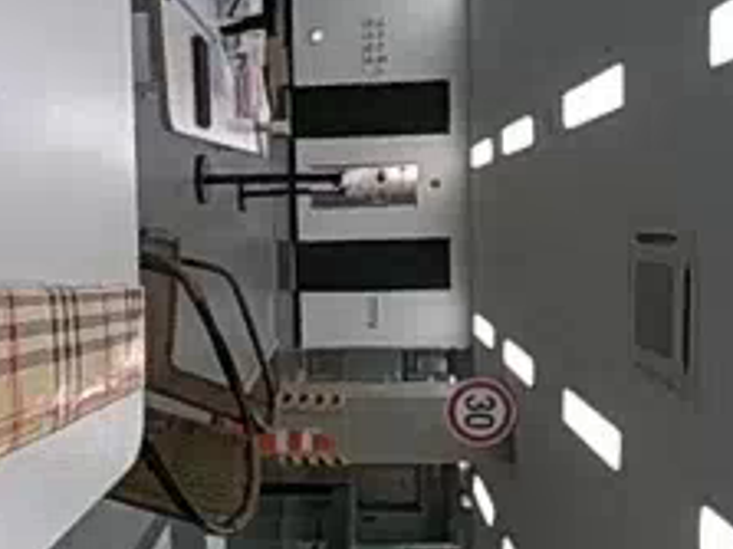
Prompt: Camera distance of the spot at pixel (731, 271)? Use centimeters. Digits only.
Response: 349.0

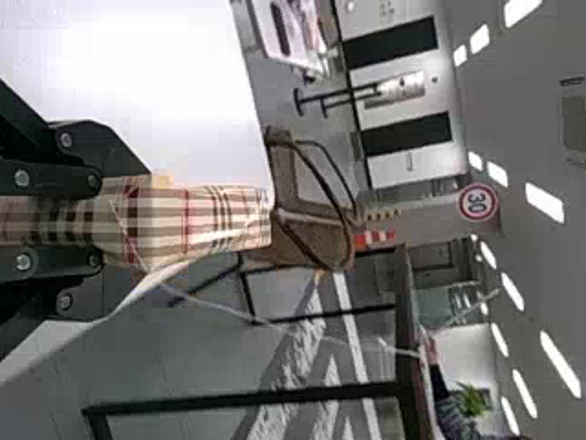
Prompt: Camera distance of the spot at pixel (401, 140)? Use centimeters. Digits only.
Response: 949.4

